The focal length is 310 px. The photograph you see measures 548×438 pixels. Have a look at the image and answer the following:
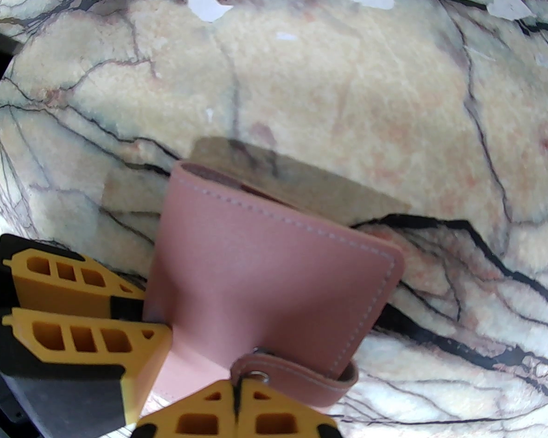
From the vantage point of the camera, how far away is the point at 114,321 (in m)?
0.09

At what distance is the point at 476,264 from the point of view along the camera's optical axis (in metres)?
0.09

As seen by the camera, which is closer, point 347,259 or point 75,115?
point 347,259

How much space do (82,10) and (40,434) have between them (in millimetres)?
182

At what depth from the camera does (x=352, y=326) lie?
84mm

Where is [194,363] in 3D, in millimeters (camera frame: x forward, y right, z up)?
(108, -29, -56)

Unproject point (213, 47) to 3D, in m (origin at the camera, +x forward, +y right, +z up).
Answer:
(0.090, -0.019, 0.056)

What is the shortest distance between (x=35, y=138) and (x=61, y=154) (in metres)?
0.03

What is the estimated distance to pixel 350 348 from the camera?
8.6cm

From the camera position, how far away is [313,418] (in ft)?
0.21

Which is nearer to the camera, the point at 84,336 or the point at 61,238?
the point at 84,336

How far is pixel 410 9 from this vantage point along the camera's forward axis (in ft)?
0.23

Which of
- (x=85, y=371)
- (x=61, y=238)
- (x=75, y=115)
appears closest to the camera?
(x=85, y=371)

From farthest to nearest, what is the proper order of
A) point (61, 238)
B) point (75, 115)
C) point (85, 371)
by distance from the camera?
point (61, 238) → point (75, 115) → point (85, 371)

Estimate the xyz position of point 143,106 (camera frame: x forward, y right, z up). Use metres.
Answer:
(0.101, -0.047, 0.041)

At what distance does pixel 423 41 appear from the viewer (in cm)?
7.4

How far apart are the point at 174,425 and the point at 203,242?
5.3 cm

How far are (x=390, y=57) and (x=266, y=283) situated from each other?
0.251 ft

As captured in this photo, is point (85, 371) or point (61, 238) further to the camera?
point (61, 238)

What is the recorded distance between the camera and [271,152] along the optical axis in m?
0.10

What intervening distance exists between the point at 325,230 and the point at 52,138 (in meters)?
0.13

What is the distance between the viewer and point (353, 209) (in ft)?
0.30

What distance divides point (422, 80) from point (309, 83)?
3.5 cm
